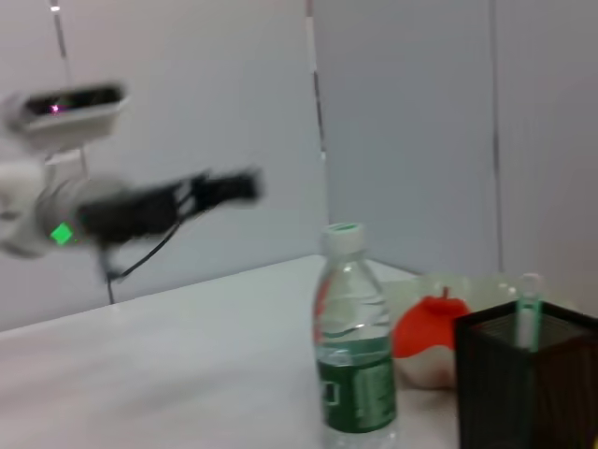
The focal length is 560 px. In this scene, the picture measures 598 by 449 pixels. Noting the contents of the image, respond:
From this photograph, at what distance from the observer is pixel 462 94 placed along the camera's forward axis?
701 millimetres

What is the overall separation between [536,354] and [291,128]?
2.366 ft

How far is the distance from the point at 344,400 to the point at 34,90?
2.165 feet

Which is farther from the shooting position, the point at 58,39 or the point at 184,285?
the point at 184,285

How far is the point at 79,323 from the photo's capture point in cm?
83.3

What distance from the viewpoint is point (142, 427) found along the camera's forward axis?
1.724 ft

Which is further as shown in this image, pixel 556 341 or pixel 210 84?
pixel 210 84

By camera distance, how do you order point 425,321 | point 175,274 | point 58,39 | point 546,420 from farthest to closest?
point 175,274 > point 58,39 > point 425,321 > point 546,420

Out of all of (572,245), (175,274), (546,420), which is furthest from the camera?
(175,274)

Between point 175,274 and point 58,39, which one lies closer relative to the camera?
point 58,39

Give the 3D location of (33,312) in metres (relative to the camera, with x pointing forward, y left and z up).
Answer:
(0.863, 0.411, -0.132)

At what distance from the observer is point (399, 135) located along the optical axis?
0.82 metres

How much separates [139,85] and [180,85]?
0.207 ft

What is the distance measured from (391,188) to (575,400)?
1.782 feet

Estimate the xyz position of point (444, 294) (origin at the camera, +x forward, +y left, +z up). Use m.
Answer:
(0.552, -0.135, -0.067)

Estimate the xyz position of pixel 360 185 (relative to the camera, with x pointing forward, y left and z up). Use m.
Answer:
(0.946, -0.092, 0.067)

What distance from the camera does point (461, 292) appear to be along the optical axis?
644mm

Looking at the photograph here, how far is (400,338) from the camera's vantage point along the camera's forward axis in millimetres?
528

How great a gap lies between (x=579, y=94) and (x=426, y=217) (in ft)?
0.95

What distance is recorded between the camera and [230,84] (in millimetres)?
936

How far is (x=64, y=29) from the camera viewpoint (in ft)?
2.70

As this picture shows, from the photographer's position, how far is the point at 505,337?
39.1cm

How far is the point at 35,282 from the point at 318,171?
0.50 meters
